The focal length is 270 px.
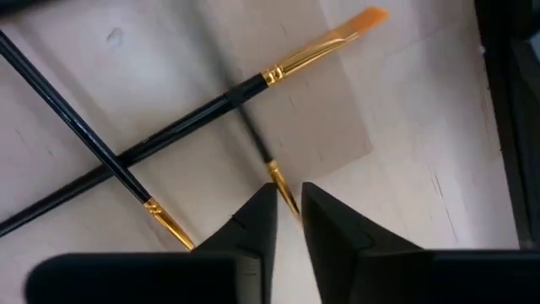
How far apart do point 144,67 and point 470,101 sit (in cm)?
12.3

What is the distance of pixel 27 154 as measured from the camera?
0.095m

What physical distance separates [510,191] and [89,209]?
0.586ft

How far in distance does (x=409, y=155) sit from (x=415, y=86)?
2.8cm

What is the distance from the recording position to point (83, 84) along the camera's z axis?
90 millimetres

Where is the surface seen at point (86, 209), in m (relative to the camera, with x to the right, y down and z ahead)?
(-0.069, 0.023, 0.103)

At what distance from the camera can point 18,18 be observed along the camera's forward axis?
0.083 meters

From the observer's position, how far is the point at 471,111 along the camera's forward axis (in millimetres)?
109

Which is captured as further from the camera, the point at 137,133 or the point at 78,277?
the point at 137,133

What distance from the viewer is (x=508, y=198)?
0.124 metres

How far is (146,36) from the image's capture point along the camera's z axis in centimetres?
8.8

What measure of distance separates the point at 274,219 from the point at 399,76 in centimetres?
7.0

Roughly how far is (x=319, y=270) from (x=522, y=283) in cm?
5.5

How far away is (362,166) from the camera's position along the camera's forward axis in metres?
0.111

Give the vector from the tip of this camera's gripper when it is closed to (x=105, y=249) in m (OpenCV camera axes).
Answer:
(-0.076, 0.022, 0.000)

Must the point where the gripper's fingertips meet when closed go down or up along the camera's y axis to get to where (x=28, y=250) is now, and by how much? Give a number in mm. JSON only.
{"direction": "down", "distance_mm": 21}

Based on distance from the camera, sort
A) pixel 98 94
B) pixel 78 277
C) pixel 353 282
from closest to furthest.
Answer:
pixel 78 277 → pixel 353 282 → pixel 98 94

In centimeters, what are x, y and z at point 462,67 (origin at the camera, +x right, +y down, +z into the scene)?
(7.4, -3.1, 10.4)

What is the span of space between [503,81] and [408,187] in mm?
52

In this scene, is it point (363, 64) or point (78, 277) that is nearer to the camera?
point (78, 277)

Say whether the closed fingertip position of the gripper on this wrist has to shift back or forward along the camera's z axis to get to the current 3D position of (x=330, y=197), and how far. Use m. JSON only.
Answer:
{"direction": "back", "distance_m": 0.019}

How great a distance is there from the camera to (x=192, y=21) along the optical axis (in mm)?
89

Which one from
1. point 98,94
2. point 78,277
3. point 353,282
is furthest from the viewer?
point 98,94

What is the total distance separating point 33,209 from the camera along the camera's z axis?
0.100 metres

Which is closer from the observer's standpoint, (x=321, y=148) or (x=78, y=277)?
(x=78, y=277)

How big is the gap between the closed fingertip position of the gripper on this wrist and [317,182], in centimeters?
1.1

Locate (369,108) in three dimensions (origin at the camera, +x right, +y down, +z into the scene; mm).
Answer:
(38, -16, 104)
